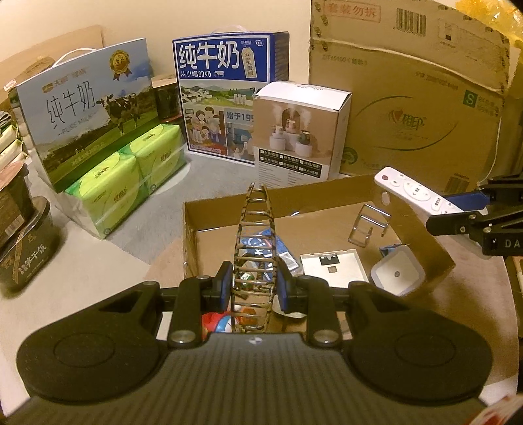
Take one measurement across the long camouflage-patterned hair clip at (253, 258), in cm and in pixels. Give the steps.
True span ≈ 2.4 cm
Edge pixels: (233, 257), (276, 260)
Span in pixels = sqrt((276 - 233)^2 + (260 - 257)^2) = 43 px
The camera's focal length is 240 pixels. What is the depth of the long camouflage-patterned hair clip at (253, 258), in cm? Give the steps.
Distance from the camera = focal length * true span / span in pixels = 240 * 2.4 / 43 = 13.4 cm
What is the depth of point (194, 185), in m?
0.473
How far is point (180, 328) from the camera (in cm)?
6.4
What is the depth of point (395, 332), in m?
0.055
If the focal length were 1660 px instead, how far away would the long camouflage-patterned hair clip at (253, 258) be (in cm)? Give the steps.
Distance from the camera = focal length * true span / span in pixels = 1660 * 2.4 / 43 = 92.7 cm
